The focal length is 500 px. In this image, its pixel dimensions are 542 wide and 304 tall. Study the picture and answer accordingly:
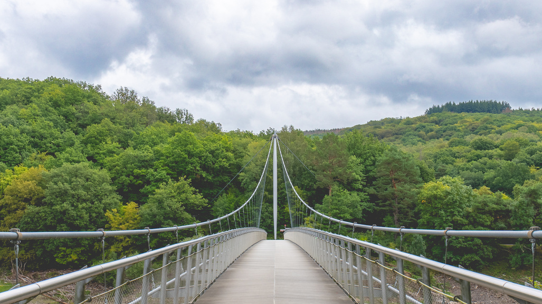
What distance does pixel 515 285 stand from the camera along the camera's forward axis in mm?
2100

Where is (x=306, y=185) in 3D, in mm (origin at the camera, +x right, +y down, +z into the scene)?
(4278, 4150, 60649)

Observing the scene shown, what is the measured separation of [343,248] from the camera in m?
7.43

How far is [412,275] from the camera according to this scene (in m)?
3.57

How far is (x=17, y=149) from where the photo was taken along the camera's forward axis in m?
54.4

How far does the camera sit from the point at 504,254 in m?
36.8

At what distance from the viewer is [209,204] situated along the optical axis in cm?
5436

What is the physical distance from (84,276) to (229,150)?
62.0m

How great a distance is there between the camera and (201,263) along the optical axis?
23.4 feet

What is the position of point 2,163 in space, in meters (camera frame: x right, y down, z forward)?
(-26.78, 1.16, 50.18)

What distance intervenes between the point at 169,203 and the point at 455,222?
25.8 meters

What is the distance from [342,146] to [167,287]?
5958cm

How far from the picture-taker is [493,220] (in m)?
45.1

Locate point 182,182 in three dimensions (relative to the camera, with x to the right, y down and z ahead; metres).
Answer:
(-8.55, 3.00, 48.34)

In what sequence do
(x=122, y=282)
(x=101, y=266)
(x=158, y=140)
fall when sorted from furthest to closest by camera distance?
(x=158, y=140)
(x=122, y=282)
(x=101, y=266)

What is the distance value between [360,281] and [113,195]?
41185 millimetres

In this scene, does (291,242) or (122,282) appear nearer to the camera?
(122,282)

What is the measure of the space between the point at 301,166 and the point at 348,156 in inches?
234

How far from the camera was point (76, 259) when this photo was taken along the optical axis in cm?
1966

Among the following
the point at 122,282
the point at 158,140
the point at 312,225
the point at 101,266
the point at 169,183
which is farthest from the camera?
the point at 158,140

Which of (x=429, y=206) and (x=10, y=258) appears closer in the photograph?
(x=10, y=258)

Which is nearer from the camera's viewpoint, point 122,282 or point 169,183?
point 122,282

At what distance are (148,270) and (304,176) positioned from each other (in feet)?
189
